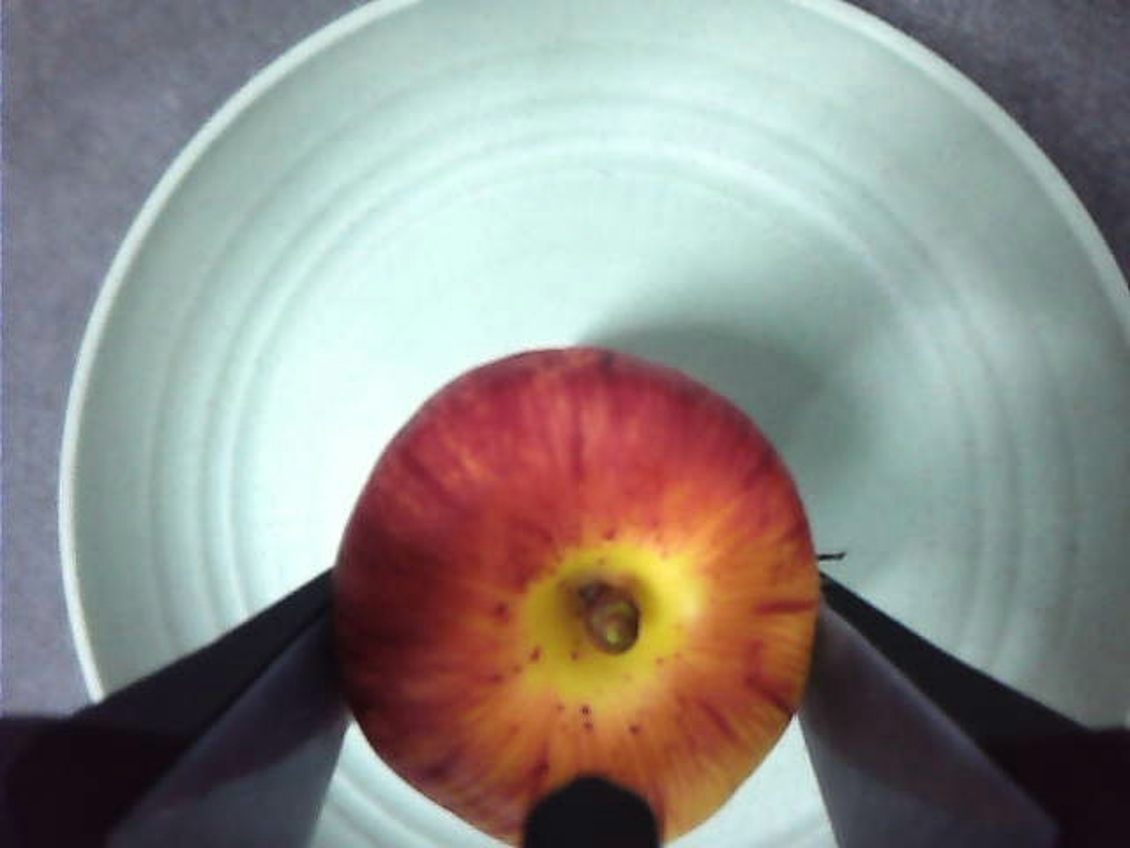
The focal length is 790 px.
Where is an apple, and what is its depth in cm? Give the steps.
Pixel: (578, 582)
Edges: (335, 600), (817, 589)
Size in the image = sqrt((817 - 335)^2 + (600 - 589)^2) = 482 px
True size: about 6.4 cm
Distance = focal length * true size / size in the image = 790 * 6.4 / 482 = 10.5 cm
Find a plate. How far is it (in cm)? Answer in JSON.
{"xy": [754, 195], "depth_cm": 15.6}
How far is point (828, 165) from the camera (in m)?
0.152
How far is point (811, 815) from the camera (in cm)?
15.4
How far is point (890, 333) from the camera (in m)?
0.154
